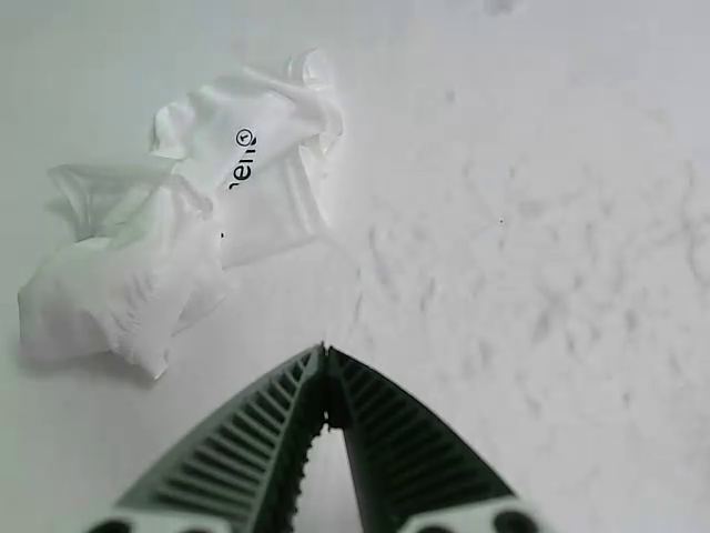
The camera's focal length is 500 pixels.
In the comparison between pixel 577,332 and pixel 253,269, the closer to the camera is pixel 577,332.
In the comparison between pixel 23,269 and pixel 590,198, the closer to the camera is pixel 590,198.
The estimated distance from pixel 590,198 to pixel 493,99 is 9.4cm.
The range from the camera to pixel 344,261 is 32.6cm.
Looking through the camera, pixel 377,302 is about 31.4cm away.
